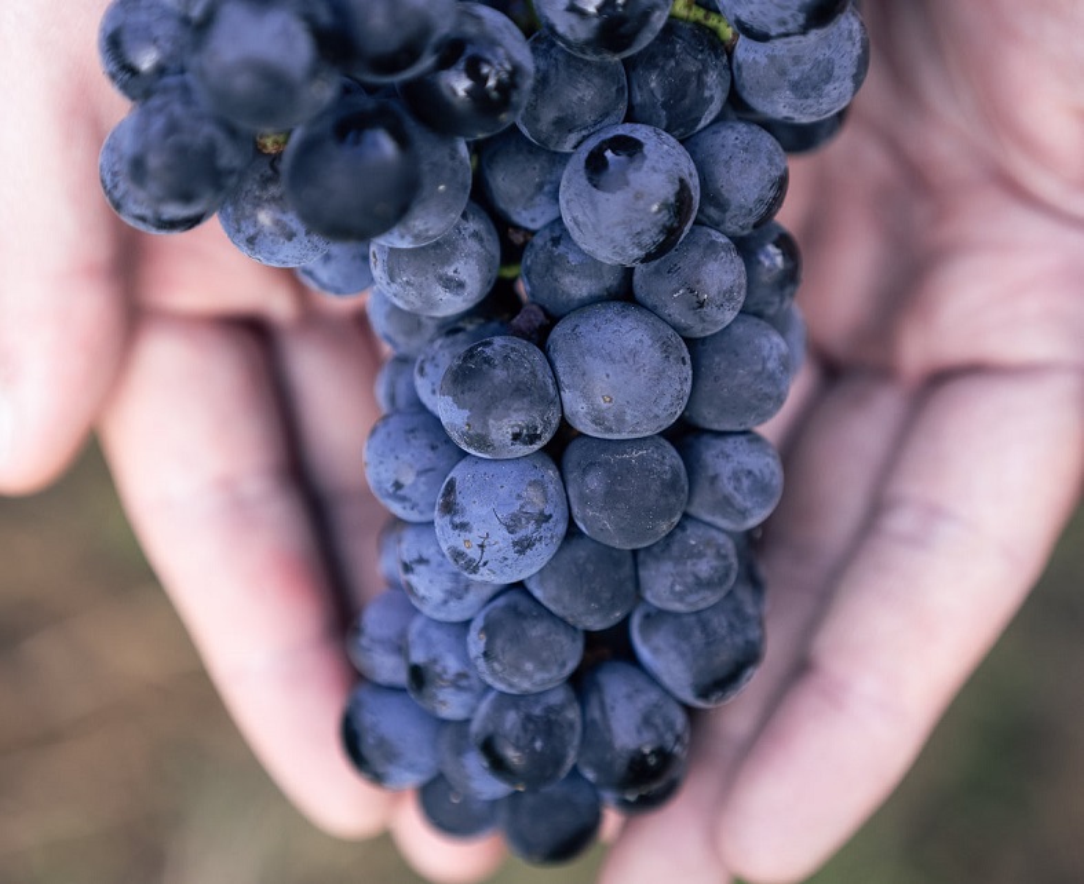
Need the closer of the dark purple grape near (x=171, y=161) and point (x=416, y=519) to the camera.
the dark purple grape near (x=171, y=161)
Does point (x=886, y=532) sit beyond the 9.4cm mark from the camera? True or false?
true
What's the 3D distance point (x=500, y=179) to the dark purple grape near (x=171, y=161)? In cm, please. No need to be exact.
4cm
